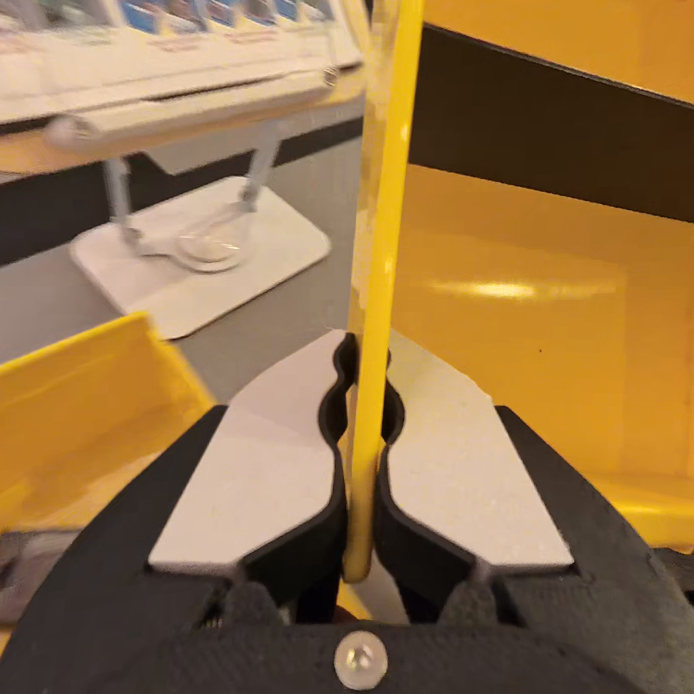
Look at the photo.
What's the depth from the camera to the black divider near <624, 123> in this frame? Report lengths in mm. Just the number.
149
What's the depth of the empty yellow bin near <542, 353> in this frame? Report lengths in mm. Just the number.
194
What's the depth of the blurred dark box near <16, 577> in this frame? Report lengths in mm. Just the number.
254
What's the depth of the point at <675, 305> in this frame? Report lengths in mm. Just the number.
209
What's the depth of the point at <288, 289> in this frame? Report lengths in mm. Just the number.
455
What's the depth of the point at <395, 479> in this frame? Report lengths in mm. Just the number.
75
